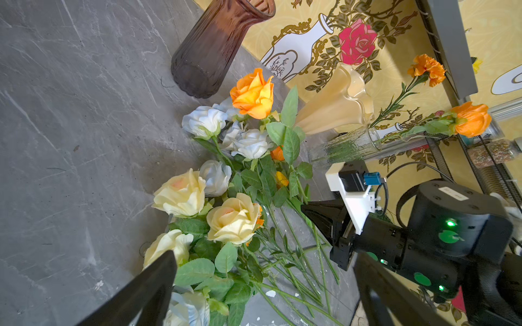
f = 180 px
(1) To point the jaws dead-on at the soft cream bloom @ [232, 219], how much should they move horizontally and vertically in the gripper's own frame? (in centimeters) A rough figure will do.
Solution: Left 4 centimeters, down 10 centimeters
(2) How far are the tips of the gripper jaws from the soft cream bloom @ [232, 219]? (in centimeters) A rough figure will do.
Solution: Roughly 17 centimeters
